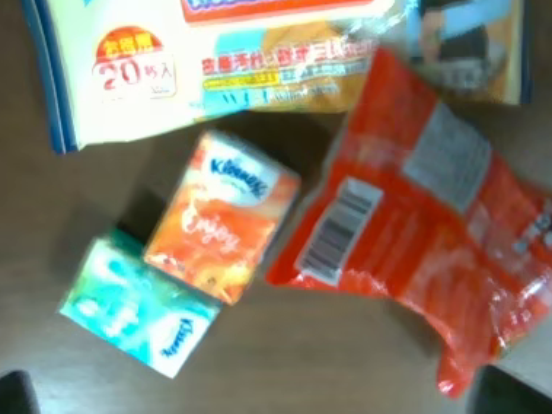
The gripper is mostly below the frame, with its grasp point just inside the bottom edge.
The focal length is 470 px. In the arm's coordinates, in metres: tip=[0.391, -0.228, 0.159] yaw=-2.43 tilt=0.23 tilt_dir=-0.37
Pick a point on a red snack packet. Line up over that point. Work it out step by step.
Red snack packet: at (427, 232)
Going straight down, the gripper lands at: (286, 222)
Error right in the image ≈ 0.063 m
Error up in the image ≈ 0.003 m
Image right, in the arm's axes = (cos(yaw), sin(yaw)) = (cos(-2.43), sin(-2.43)) = (-0.757, -0.653)
Image up, in the arm's axes = (-sin(yaw), cos(yaw)) = (0.653, -0.757)
Move = error right * image right + error up * image up = 0.063 * (-0.757, -0.653) + 0.003 * (0.653, -0.757) = (-0.046, -0.043) m
Target = tip + move = (0.391, -0.228) + (-0.046, -0.043) = (0.345, -0.271) m
Distance to move = sqrt((-0.046)^2 + (-0.043)^2) = 0.063 m
Lined up to begin with (within 0.02 m)? 0.063 >= 0.02, so no
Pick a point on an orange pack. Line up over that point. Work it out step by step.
Orange pack: at (236, 190)
Going straight down, the gripper lands at: (286, 222)
Error right in the image ≈ -0.025 m
Error up in the image ≈ 0.016 m
Image right, in the arm's axes = (cos(yaw), sin(yaw)) = (cos(-2.43), sin(-2.43)) = (-0.757, -0.653)
Image up, in the arm's axes = (-sin(yaw), cos(yaw)) = (0.653, -0.757)
Move = error right * image right + error up * image up = -0.025 * (-0.757, -0.653) + 0.016 * (0.653, -0.757) = (0.029, 0.004) m
Target = tip + move = (0.391, -0.228) + (0.029, 0.004) = (0.420, -0.224) m
Distance to move = sqrt(0.029^2 + 0.004^2) = 0.029 m
Lined up to begin with (within 0.02 m)? 0.029 >= 0.02, so no
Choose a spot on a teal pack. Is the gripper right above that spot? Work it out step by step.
Teal pack: at (127, 303)
Going straight down, the gripper lands at: (286, 222)
Error right in the image ≈ -0.083 m
Error up in the image ≈ -0.047 m
Image right, in the arm's axes = (cos(yaw), sin(yaw)) = (cos(-2.43), sin(-2.43)) = (-0.757, -0.653)
Image up, in the arm's axes = (-sin(yaw), cos(yaw)) = (0.653, -0.757)
Move = error right * image right + error up * image up = -0.083 * (-0.757, -0.653) + (-0.047) * (0.653, -0.757) = (0.032, 0.090) m
Target = tip + move = (0.391, -0.228) + (0.032, 0.090) = (0.423, -0.138) m
Distance to move = sqrt(0.032^2 + 0.090^2) = 0.096 m
Lined up (within 0.02 m)? 0.096 >= 0.02, so no
